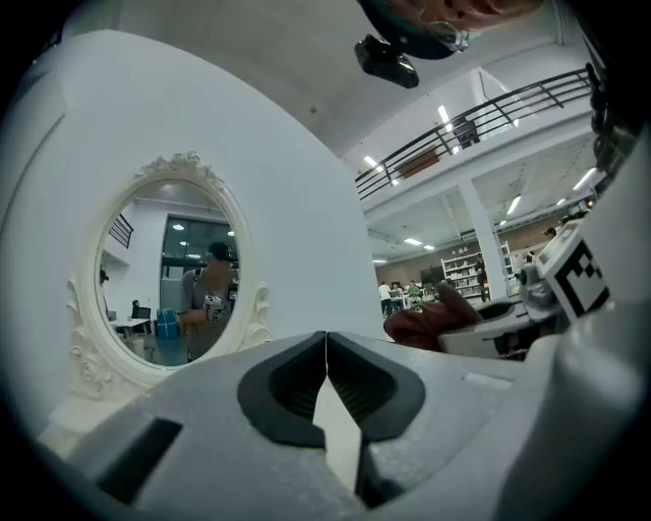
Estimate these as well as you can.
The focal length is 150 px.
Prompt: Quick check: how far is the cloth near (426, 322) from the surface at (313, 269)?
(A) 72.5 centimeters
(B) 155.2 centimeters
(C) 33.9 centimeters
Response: C

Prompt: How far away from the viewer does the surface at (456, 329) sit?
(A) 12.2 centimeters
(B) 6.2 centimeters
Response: A

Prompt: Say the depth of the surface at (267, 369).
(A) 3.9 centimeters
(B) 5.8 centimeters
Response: B

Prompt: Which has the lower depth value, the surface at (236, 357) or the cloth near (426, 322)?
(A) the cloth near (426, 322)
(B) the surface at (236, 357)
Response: B

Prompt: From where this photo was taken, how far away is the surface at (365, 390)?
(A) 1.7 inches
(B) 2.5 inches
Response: B

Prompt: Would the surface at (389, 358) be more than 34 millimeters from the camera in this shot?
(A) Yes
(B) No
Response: A

